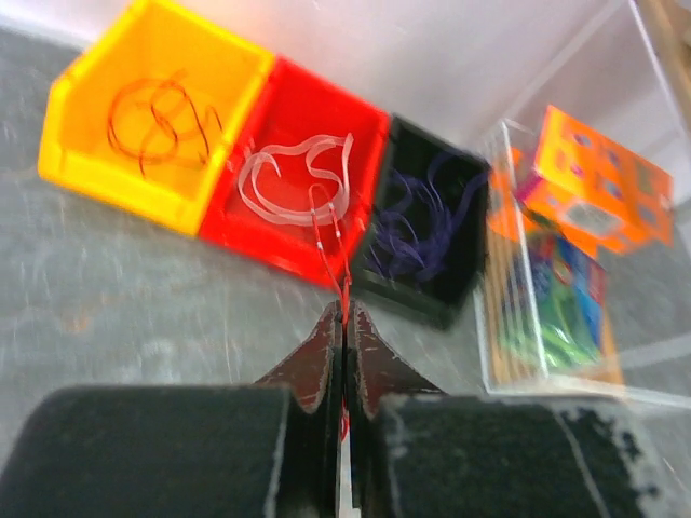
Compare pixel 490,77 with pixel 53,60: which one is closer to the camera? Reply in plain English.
It looks like pixel 53,60 is nearer.
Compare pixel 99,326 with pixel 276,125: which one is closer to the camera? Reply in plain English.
It looks like pixel 99,326 is nearer.
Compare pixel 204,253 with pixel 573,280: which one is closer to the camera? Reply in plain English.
It looks like pixel 204,253 is nearer.
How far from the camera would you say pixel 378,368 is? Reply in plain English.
Its depth is about 3.5 inches.
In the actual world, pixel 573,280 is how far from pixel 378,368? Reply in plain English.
15.8 inches or so.
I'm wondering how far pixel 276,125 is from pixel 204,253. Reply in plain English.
6.0 inches or so.
